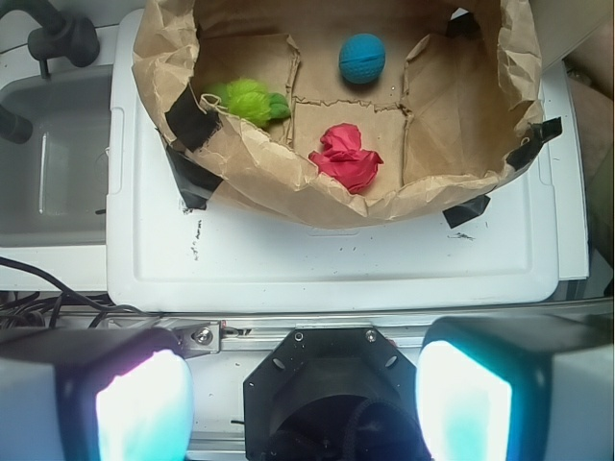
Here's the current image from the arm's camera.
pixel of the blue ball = x=362, y=59
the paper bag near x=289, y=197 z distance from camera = 6.9 in
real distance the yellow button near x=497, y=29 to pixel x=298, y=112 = not found
